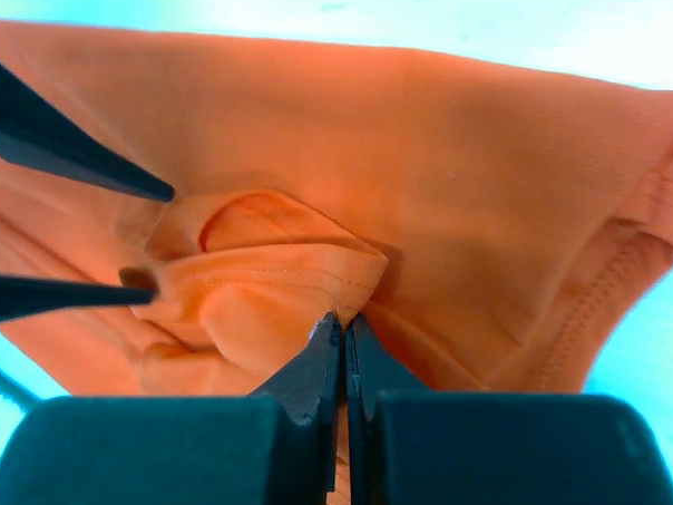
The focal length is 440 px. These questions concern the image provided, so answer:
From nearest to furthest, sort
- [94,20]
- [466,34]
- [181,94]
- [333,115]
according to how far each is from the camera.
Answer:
1. [466,34]
2. [333,115]
3. [181,94]
4. [94,20]

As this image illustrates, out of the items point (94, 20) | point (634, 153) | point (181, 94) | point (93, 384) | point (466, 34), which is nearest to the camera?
point (634, 153)

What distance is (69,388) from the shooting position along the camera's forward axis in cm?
29.3

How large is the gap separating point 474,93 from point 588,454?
0.120 metres

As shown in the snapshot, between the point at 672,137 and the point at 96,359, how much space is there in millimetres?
302

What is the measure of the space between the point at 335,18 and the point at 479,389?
138mm

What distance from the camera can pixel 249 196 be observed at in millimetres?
178

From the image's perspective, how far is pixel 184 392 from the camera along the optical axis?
0.213 metres

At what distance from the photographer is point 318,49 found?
0.514 feet

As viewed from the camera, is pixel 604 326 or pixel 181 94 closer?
pixel 604 326

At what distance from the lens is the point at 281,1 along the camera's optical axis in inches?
6.58

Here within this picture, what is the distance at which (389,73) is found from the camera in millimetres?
144

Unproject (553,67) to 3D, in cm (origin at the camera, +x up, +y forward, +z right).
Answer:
(5.3, 12.3, 6.2)

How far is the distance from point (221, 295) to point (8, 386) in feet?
1.070

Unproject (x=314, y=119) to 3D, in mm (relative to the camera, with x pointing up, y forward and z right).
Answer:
(48, 161, -8)

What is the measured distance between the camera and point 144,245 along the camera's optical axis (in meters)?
0.213

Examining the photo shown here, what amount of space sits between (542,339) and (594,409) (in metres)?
0.112

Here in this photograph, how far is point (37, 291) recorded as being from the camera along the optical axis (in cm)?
13.8

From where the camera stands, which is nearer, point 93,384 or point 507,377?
point 507,377

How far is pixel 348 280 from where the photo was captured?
153mm

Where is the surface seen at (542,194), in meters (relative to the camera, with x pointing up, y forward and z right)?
(0.017, 0.126, 0.060)

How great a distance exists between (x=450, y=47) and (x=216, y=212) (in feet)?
0.356
